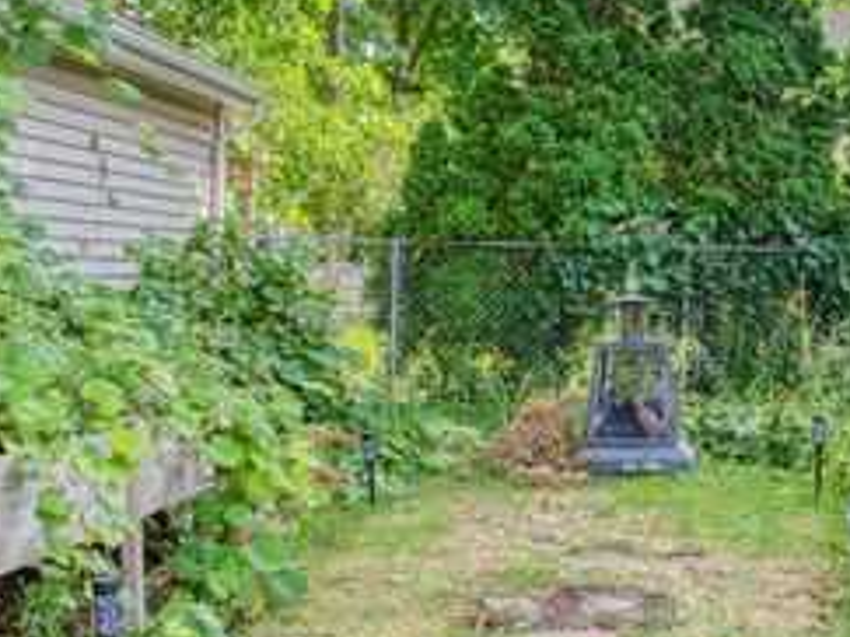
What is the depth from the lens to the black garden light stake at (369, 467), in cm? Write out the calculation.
Opposite edges: (370, 431), (368, 501)
Real size across the view ~ 32.9 cm
Apparent size = sqrt((370 - 368)**2 + (501 - 431)**2) = 70 px
Focal length ~ 1120 px
Distance from the camera = focal length * real size / apparent size = 1120 * 32.9 / 70 = 526.4 cm
